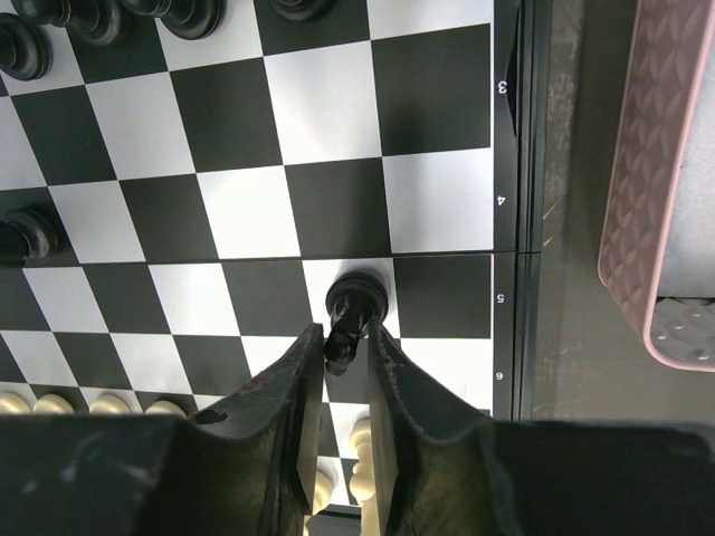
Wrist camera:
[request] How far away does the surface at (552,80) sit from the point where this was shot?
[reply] 0.145 m
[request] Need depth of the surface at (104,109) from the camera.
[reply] 0.161 m
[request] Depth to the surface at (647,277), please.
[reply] 0.122 m
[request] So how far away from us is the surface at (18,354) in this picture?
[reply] 0.234 m
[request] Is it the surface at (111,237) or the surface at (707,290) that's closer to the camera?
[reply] The surface at (707,290)
